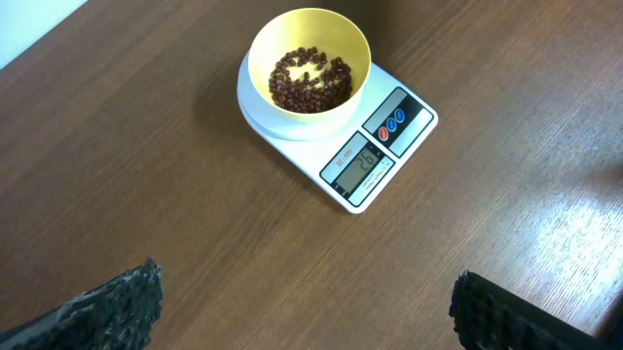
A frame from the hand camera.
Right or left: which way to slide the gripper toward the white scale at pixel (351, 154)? right
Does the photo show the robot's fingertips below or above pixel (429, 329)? above
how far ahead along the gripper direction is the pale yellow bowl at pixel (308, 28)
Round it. 30 cm
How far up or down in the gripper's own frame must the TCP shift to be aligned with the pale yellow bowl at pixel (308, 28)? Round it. up by 7 cm
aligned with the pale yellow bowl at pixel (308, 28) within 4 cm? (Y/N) N
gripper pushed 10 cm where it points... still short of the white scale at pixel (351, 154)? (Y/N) Y
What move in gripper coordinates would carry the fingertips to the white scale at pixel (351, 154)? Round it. right by 4 cm, down by 6 cm, forward by 25 cm
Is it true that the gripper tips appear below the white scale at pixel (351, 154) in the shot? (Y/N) Y
